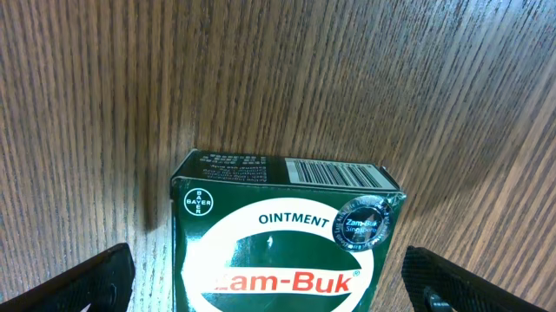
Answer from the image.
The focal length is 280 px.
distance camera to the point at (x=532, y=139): 10.0 centimeters
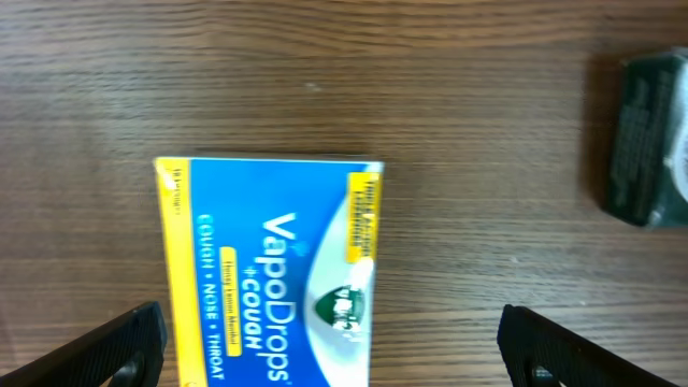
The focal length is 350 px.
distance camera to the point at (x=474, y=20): 13.9 centimeters
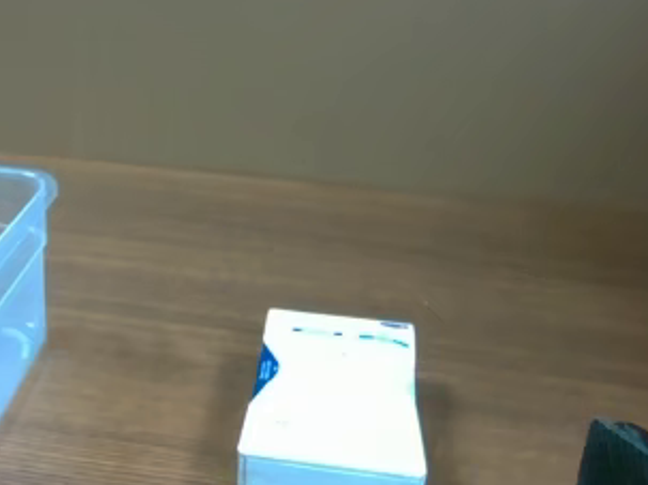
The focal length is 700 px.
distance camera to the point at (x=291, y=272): 49.6 centimeters
